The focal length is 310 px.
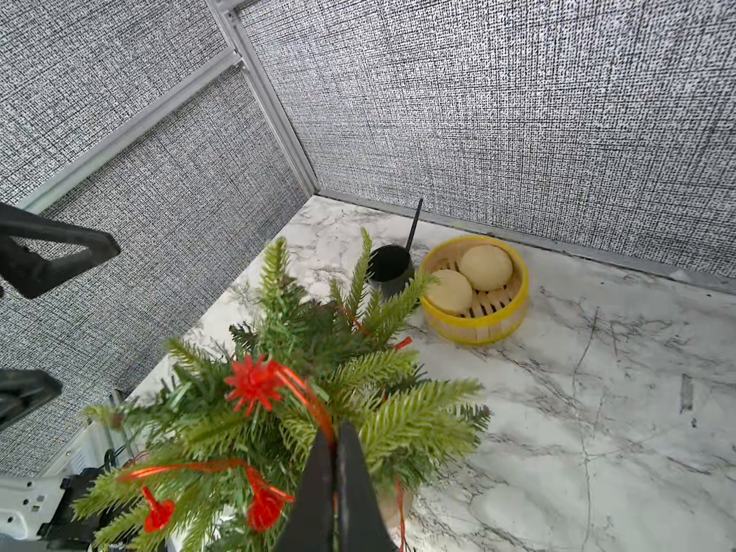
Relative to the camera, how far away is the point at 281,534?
0.202 feet

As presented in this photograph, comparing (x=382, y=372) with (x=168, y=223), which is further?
(x=168, y=223)

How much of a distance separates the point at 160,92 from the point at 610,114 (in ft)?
2.607

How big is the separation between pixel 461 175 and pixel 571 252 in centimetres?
22.4

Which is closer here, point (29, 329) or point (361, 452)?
point (361, 452)

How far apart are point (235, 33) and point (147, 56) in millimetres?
199

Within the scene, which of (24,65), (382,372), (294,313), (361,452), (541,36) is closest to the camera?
(361,452)

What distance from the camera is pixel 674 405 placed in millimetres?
400

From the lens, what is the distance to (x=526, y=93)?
1.448 feet

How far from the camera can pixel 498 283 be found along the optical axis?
1.659 ft

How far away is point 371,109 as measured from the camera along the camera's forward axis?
630mm

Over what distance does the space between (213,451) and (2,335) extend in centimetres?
74.2

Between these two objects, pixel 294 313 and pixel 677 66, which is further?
pixel 677 66

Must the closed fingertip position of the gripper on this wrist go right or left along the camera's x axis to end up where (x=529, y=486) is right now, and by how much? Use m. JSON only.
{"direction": "right", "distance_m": 0.196}

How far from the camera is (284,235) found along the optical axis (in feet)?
2.848

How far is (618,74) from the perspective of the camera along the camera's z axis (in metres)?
0.374

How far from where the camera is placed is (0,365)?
54.3 cm

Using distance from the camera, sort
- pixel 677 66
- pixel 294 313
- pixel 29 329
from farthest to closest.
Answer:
pixel 29 329
pixel 677 66
pixel 294 313

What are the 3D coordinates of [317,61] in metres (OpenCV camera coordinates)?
(-0.108, -0.416, 0.623)

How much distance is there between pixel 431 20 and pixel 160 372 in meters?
0.855

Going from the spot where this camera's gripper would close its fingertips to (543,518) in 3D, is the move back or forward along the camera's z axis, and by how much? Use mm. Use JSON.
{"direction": "forward", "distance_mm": 276}

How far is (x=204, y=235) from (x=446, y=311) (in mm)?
642

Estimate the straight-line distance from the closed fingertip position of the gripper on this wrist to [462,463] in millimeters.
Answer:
393

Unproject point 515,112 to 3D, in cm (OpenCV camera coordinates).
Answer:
(21.1, -22.2, 46.8)

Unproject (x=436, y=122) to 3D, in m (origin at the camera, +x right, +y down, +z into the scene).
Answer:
(0.118, -0.255, 0.558)

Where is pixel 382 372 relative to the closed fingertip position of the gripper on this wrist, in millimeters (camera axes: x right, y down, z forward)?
(18, 10, 107)

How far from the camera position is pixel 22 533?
1.189 ft
